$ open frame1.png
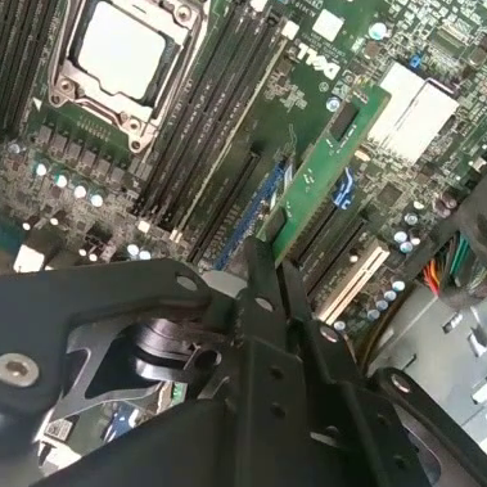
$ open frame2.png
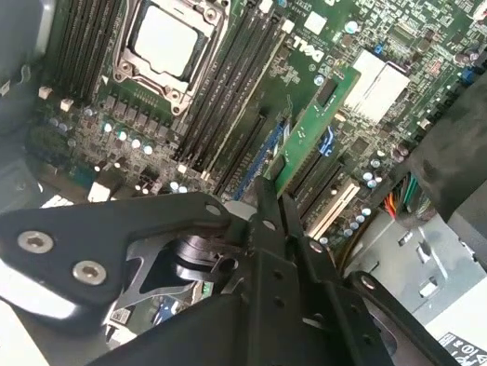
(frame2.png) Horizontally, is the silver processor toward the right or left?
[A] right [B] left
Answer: B
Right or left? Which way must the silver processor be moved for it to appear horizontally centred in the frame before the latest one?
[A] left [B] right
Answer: B
